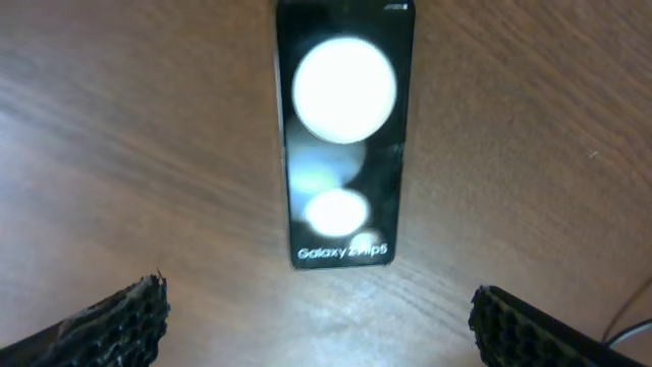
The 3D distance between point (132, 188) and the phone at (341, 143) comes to 12.7 centimetres.
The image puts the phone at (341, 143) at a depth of 18.9 centimetres.
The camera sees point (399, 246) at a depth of 22.7 centimetres.
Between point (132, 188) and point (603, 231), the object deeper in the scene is point (603, 231).
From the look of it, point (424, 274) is 23.8 centimetres from the camera.
